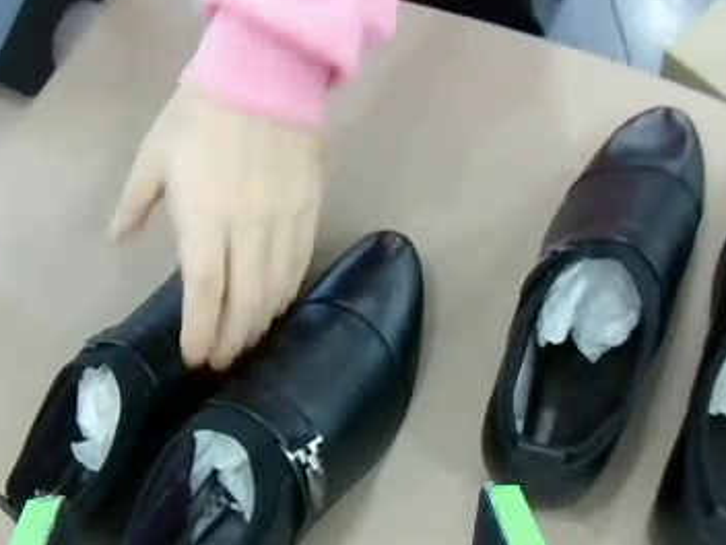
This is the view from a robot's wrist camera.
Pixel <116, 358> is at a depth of 0.40 m.
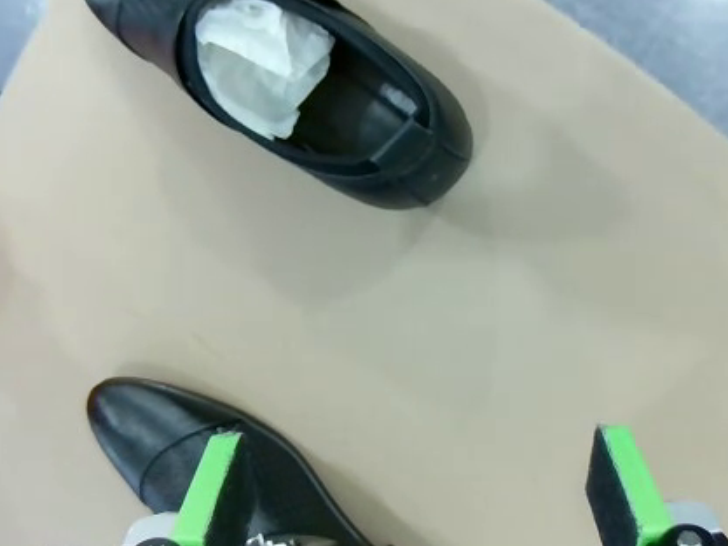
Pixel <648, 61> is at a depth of 1.08 m.
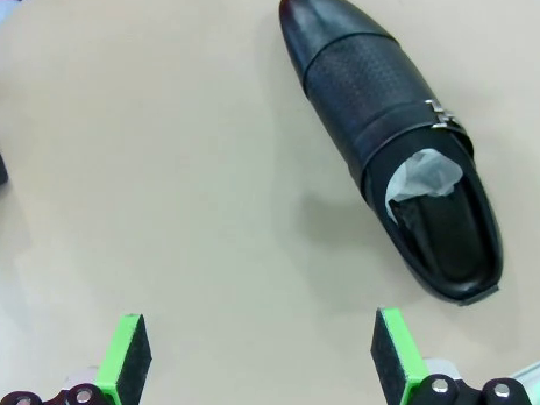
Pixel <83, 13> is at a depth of 0.39 m.
